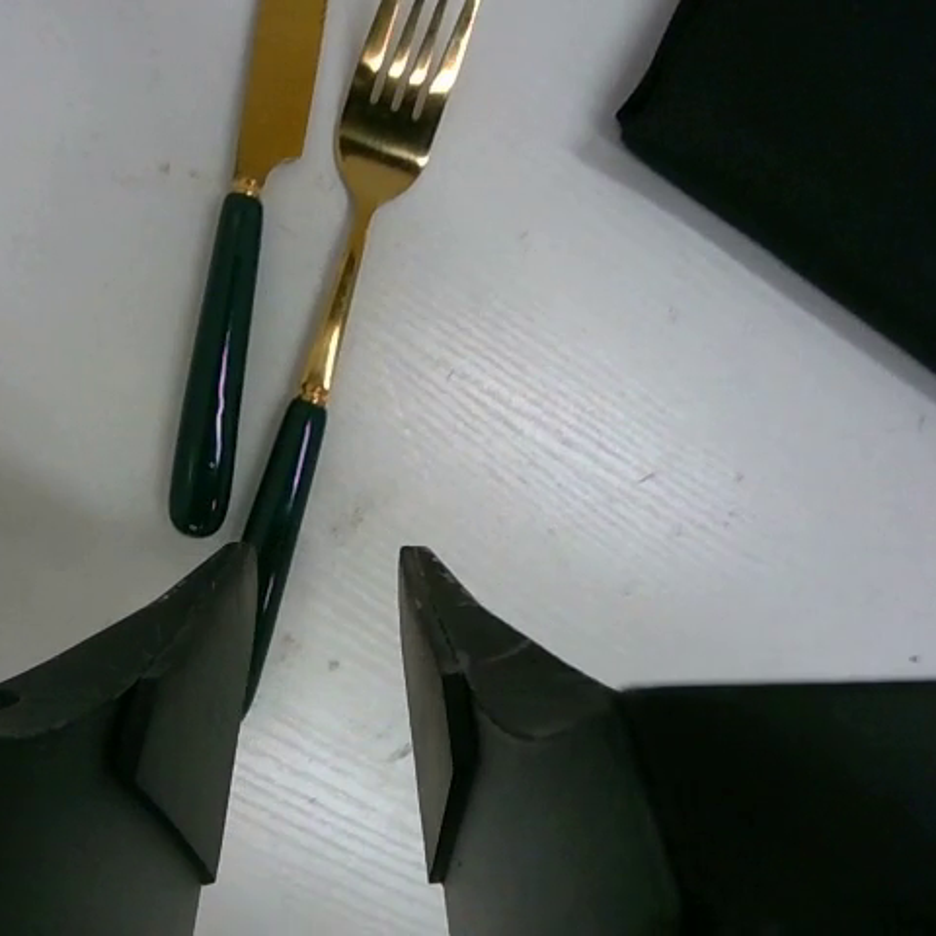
**Hey, is the fork near x=348, y=273 within 0.041 m of your fingertips right now? Write 1 for yes and 0 for no.**
0

**Teleop check — nudging the hand 0.03 m forward, would it still be short of the knife near x=225, y=332? Write 1 for yes and 0 for no.**
1

**Camera view: the knife near x=225, y=332 left or right of the gripper?**
Left

